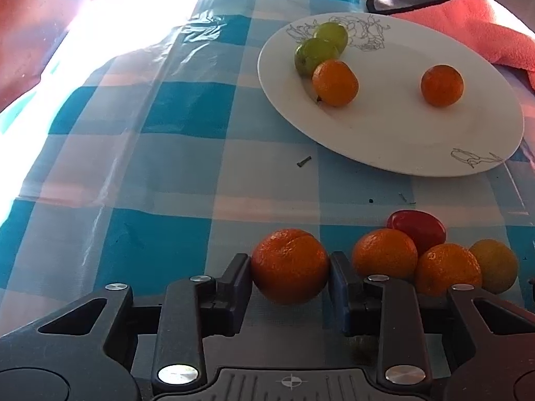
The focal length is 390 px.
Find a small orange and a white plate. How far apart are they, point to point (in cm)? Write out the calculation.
Small orange: at (333, 80), depth: about 24.4 cm
White plate: at (388, 129), depth: about 24.9 cm
Difference across the image: about 4.8 cm
Depth difference = 24.9 - 24.4 = 0.5 cm
Total distance = sqrt(difference across the image^2 + depth difference^2) = sqrt(4.8^2 + 0.5^2) = 4.8 cm
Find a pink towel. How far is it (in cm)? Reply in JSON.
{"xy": [478, 22], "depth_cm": 35.3}
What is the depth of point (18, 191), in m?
0.197
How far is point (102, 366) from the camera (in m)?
0.059
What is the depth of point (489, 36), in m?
0.336
